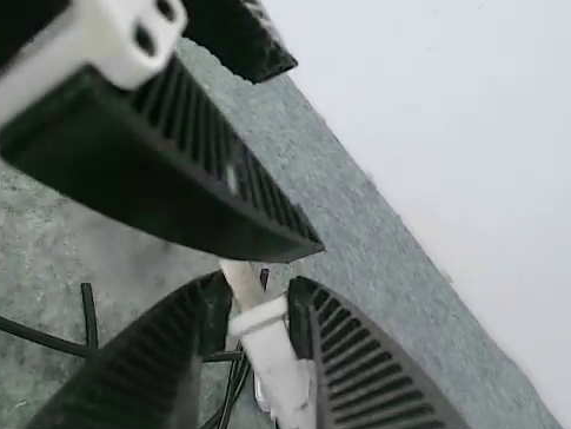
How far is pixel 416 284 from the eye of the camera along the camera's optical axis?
1.552 ft

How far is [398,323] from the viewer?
426mm

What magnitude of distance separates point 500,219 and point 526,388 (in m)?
0.156

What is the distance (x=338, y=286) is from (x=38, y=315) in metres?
0.215

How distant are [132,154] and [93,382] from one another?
0.036 meters

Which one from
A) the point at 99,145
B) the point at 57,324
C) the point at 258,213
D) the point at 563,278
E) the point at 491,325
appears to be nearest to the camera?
the point at 99,145

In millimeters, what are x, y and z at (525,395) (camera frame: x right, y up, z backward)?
(214, -161, -477)

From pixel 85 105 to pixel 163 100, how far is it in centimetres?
1.3

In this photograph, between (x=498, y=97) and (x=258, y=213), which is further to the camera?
(x=498, y=97)

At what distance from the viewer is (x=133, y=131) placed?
0.258 feet

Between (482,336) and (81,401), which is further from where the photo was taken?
(482,336)

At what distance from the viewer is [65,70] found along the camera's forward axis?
7.4 centimetres

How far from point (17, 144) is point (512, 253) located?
0.463 m

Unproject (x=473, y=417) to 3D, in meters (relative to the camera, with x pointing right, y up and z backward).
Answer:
(0.146, -0.157, -0.417)

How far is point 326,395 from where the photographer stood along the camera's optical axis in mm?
89

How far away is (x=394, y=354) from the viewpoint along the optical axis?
0.095m

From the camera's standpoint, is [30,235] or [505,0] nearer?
[30,235]

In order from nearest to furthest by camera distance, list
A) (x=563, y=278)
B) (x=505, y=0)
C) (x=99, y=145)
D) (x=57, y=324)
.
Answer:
(x=99, y=145), (x=57, y=324), (x=505, y=0), (x=563, y=278)

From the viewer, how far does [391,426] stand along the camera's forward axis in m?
0.081

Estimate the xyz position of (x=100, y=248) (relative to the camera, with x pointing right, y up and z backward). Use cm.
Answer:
(-10.3, -1.9, -30.3)

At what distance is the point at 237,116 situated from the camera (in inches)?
17.88

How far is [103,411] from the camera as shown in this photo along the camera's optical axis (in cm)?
8.1

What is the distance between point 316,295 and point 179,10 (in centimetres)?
6.5
